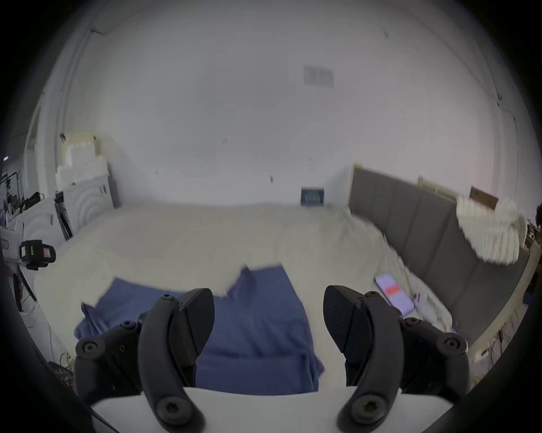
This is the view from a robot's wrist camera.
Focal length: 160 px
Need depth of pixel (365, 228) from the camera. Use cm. 72
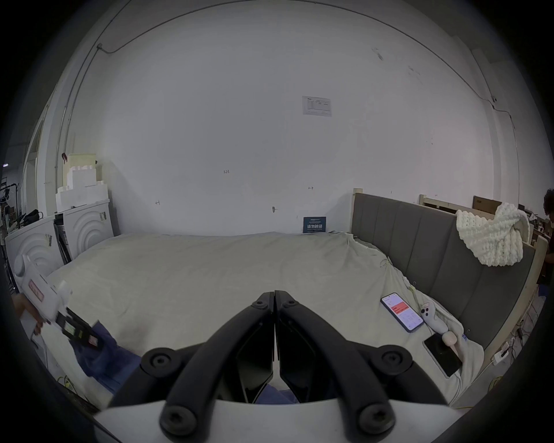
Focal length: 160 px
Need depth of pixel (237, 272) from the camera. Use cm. 66
